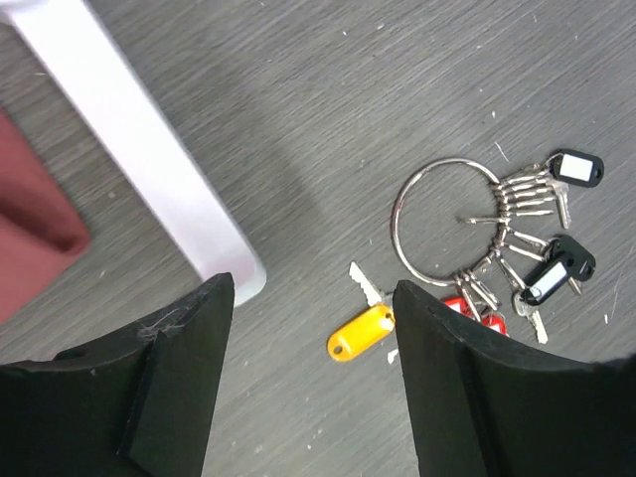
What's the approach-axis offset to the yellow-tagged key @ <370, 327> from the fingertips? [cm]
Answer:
Roughly 3.3 cm ahead of the tips.
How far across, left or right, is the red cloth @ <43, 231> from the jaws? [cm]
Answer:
Around 12.7 cm to the left.
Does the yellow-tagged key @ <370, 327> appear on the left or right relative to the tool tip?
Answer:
Right, I think.
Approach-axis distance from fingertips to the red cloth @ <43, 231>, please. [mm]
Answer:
Approx. 36 mm.
